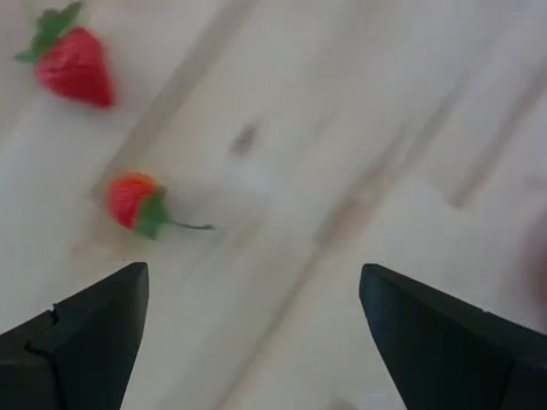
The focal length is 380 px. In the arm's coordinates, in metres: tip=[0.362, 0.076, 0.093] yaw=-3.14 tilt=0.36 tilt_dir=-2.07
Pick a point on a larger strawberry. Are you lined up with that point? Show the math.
Larger strawberry: pixel (64, 52)
Where the gripper would land: (212, 244)
Error right in the image ≈ -0.064 m
Error up in the image ≈ 0.081 m
Image right, in the arm's axes = (cos(yaw), sin(yaw)) = (cos(-3.14), sin(-3.14)) = (-1.000, -0.002)
Image up, in the arm's axes = (-sin(yaw), cos(yaw)) = (0.002, -1.000)
Move = error right · image right + error up · image up = -0.064 · (-1.000, -0.002) + 0.081 · (0.002, -1.000) = (0.064, -0.081) m
Goal = tip + move = (0.362, 0.076) + (0.064, -0.081) = (0.426, -0.005) m
Length of the move = √(0.064² + (-0.081)²) = 0.103 m
Lined up (within 0.02 m)? 0.103 ≥ 0.02, so no
